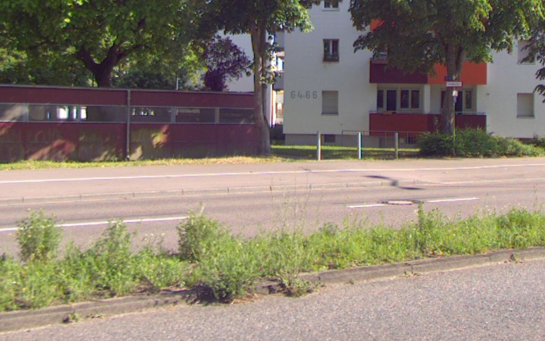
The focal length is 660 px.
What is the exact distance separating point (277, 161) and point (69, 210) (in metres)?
8.82

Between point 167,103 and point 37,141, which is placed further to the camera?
point 167,103

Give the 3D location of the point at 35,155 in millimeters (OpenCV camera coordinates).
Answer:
(-6139, -377, 17124)

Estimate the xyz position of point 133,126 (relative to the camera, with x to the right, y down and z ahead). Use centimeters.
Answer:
(-446, -137, 2110)

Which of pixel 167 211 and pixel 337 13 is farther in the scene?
pixel 337 13

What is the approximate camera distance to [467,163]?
2008 centimetres

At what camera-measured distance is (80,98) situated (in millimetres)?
20218

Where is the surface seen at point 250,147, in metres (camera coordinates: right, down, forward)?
(-0.70, -0.73, 21.37)

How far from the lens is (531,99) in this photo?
111 ft

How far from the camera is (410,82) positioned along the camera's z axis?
35.2 metres

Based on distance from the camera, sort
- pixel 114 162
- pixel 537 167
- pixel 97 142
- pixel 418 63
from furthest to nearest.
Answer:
pixel 418 63, pixel 97 142, pixel 537 167, pixel 114 162

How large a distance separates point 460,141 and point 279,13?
8.56m

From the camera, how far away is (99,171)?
1414cm

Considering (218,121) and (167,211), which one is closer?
(167,211)

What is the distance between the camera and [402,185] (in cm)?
1397

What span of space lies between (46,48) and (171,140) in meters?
15.0

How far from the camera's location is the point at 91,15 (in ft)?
98.1

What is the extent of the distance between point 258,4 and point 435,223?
14.2m

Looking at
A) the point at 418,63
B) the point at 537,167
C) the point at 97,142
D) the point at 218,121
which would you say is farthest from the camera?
the point at 418,63

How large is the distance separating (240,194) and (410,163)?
8.67 metres

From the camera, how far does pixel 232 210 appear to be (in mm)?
9663

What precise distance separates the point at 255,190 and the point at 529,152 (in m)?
15.5

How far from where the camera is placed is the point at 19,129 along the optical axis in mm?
19371
